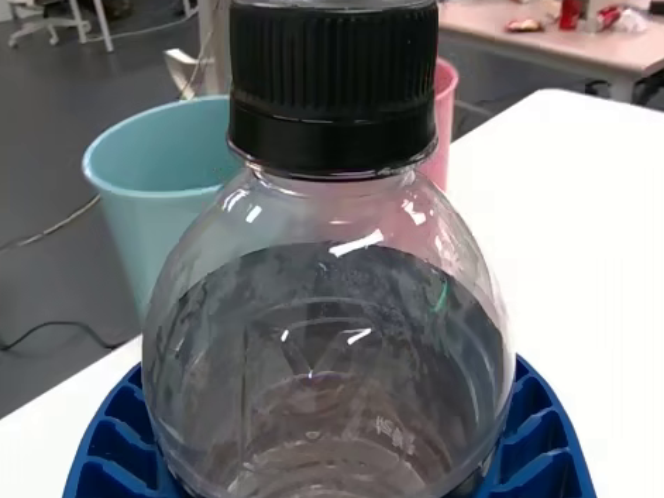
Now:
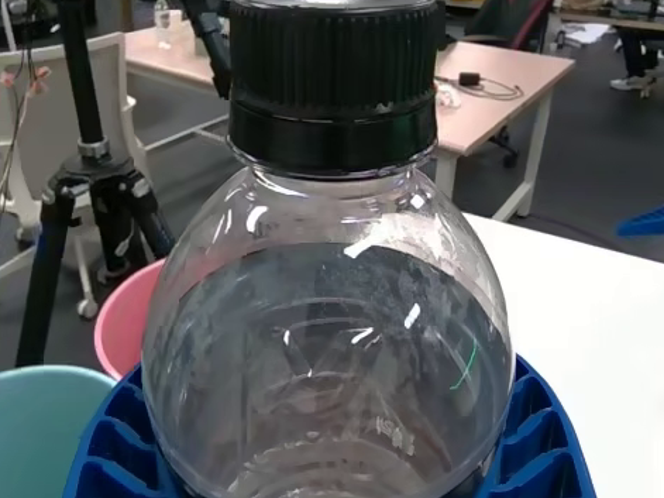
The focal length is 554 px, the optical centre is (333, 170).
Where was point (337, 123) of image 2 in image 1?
moved
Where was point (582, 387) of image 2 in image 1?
out of view
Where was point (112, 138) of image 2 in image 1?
hidden
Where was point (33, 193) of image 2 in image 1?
hidden
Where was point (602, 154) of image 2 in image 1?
out of view
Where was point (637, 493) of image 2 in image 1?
out of view
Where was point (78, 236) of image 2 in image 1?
hidden
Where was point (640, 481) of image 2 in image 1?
out of view
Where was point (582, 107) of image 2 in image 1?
out of view
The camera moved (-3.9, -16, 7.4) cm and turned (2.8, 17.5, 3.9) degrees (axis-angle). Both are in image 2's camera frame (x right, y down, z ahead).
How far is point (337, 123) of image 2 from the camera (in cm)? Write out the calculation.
In image 1: it moved, so can't triangulate
Estimated depth ≈ 10.6 cm
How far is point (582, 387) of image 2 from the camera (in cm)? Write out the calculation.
In image 1: out of view, so can't triangulate
Estimated depth ≈ 60.8 cm
